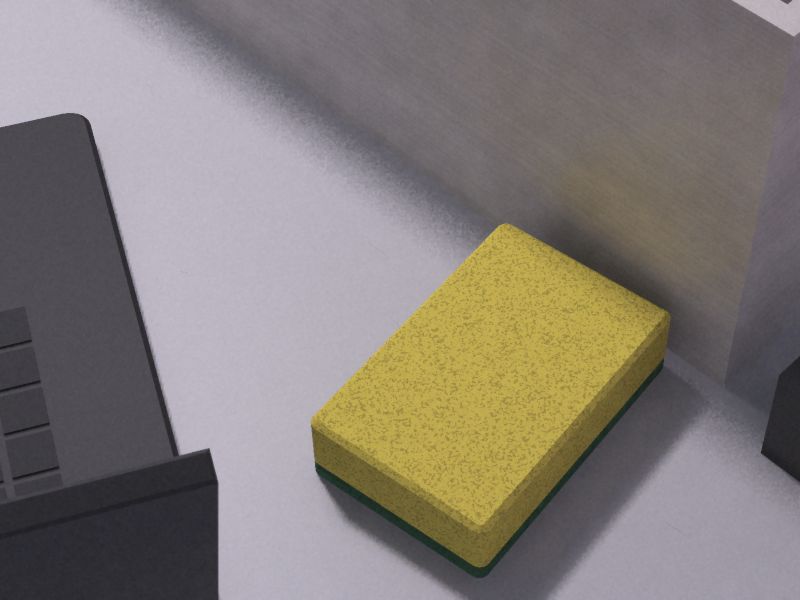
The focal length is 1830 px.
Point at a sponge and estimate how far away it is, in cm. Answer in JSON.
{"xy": [490, 397], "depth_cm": 61.5}
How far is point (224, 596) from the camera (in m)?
0.604
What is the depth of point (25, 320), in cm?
66.2
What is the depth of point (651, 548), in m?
0.613
